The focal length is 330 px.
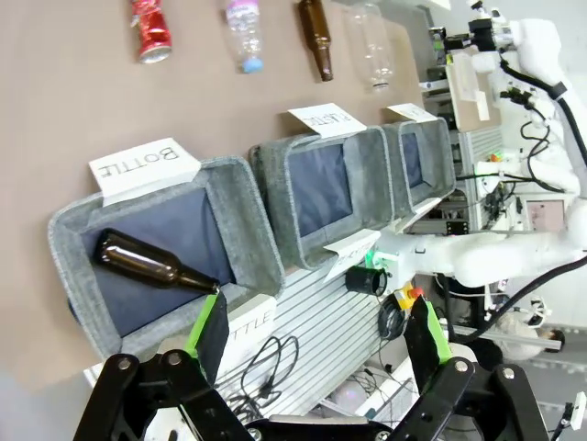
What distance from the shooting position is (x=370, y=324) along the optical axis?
107.6 cm

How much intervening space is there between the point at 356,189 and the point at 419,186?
1.038 feet

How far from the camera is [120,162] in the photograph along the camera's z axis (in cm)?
39.7

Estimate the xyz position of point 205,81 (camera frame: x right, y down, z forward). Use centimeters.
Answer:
(-14.8, -24.0, 50.9)

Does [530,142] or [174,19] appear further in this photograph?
[530,142]

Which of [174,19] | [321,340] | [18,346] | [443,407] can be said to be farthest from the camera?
[321,340]

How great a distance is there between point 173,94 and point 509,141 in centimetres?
277.7

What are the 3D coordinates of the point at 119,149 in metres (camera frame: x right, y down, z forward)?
(-0.252, -0.109, 0.427)

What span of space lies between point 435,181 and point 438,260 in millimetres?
243

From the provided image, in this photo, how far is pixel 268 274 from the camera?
1.692 ft

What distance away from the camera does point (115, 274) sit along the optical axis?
42.4 cm

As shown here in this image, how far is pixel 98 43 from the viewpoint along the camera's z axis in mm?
383

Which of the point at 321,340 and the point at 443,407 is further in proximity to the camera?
the point at 321,340

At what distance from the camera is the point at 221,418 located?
7.4 cm

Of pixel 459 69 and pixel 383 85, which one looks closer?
pixel 383 85

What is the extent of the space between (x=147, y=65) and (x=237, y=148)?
209mm

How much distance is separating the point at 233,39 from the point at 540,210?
267.9 centimetres

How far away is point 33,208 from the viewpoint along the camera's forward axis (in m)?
0.347

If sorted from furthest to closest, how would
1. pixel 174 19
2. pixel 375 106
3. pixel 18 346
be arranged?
pixel 375 106
pixel 174 19
pixel 18 346

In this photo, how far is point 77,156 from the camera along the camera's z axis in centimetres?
38.6

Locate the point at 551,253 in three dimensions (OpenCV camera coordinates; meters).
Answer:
(0.660, 0.072, 0.672)

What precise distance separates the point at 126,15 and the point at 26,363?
54.3 cm

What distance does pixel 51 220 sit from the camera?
308 mm
